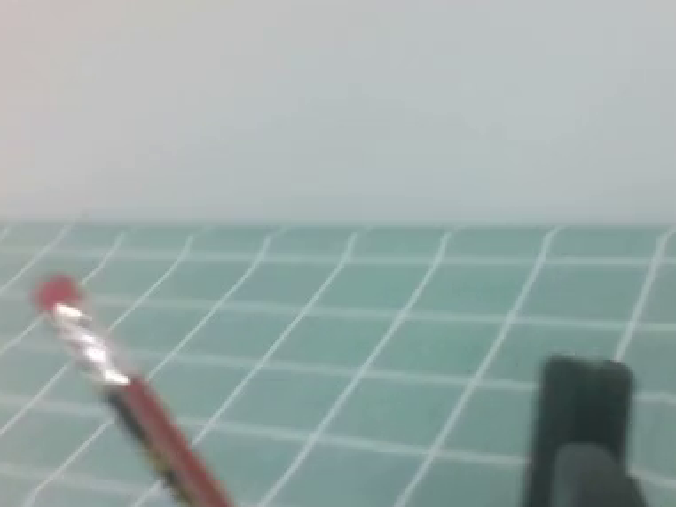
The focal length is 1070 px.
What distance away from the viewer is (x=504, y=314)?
457mm

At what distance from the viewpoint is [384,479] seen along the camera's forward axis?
1.245 ft

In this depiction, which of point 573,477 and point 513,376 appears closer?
point 573,477

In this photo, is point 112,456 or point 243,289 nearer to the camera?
point 112,456

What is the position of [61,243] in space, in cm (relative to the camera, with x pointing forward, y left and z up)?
(66.6, 17.0, 0.6)

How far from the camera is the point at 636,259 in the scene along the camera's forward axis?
46.6 cm

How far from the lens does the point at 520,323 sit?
449mm

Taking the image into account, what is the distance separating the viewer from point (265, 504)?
0.386 metres

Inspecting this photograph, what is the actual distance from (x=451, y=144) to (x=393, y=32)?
0.057 metres

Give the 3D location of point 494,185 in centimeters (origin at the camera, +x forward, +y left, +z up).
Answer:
(49.2, -7.1, 3.1)

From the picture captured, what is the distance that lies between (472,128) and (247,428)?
6.54 inches

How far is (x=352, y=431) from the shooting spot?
1.347ft

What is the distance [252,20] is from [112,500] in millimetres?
224

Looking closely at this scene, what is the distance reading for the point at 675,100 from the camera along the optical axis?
1.406 ft

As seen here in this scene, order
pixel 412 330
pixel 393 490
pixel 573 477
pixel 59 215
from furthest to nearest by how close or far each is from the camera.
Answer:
pixel 59 215 → pixel 412 330 → pixel 393 490 → pixel 573 477

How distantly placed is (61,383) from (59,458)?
6.4 centimetres

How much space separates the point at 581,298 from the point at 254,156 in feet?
0.608

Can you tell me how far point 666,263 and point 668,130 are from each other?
58 mm

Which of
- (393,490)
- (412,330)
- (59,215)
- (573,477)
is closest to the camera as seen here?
(573,477)

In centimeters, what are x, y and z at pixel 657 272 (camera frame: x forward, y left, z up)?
(45.4, -13.5, -0.8)

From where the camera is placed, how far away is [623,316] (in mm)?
432

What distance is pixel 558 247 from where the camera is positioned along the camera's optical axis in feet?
1.611
